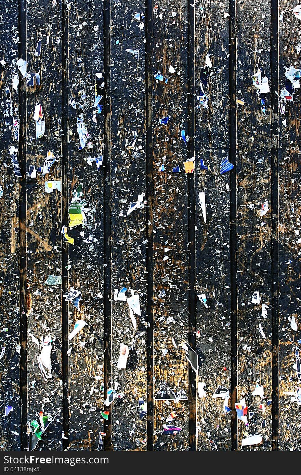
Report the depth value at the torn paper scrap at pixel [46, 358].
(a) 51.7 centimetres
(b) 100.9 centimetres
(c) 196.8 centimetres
(b)

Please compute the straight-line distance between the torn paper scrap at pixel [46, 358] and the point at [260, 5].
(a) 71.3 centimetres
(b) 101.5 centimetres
(b)

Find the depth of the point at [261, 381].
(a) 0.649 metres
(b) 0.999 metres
(b)

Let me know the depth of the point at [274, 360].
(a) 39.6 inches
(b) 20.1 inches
(a)

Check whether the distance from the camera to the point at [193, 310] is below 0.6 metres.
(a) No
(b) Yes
(a)

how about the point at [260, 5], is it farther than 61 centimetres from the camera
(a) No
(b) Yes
(b)

